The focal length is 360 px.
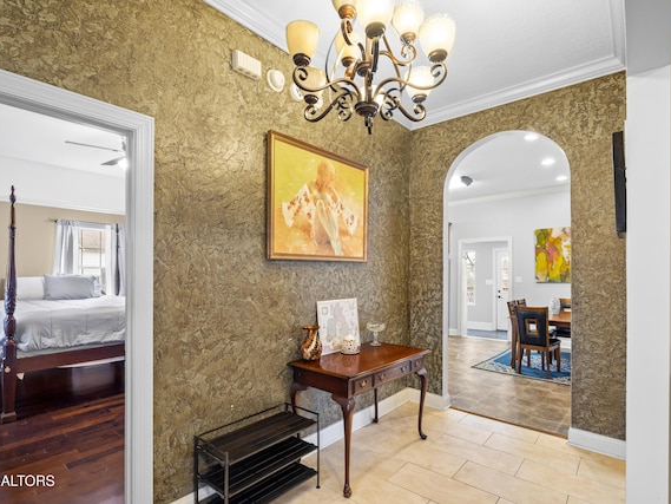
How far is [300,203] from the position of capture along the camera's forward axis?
8.52 ft

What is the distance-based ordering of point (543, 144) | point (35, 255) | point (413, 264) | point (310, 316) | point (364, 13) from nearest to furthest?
point (364, 13)
point (310, 316)
point (413, 264)
point (543, 144)
point (35, 255)

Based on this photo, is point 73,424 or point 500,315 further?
point 500,315

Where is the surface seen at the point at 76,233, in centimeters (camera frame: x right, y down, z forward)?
(-457, -33, 626)

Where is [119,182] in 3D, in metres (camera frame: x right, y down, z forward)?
(-3.97, -1.28, 6.54)

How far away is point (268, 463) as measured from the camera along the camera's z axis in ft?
6.75

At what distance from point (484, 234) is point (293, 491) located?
7092 mm

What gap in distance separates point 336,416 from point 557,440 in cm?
177

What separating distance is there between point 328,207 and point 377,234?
80cm

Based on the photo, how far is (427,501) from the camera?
2149 millimetres

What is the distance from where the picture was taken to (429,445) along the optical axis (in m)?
2.83

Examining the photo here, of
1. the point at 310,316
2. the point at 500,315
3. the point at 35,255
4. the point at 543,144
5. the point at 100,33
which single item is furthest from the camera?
the point at 500,315

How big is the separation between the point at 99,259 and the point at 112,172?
168 centimetres

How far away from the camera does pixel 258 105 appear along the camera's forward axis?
2.34m

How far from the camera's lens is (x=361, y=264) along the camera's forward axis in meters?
3.25

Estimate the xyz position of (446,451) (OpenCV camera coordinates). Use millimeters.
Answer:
(829, 1497, 2750)

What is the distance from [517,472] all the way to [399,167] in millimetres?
2749

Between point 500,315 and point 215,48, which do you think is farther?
point 500,315

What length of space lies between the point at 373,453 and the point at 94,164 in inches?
229

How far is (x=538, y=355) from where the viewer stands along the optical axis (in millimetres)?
5944

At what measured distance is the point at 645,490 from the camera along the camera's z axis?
57.4 inches

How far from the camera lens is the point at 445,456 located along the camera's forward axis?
268 centimetres

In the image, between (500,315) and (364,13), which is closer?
(364,13)
